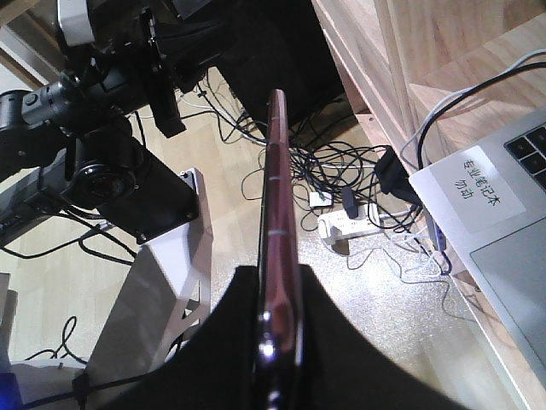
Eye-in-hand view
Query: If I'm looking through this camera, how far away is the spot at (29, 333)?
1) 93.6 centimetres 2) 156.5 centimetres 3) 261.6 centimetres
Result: 2
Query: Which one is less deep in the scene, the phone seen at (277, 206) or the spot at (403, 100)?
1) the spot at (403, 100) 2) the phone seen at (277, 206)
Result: 2
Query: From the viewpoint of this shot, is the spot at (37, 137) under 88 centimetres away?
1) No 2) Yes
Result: 2
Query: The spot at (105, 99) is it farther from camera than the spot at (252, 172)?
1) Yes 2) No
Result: 2
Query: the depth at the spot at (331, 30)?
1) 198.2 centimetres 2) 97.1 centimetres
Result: 2
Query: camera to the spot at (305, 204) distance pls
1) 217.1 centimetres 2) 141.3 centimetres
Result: 2
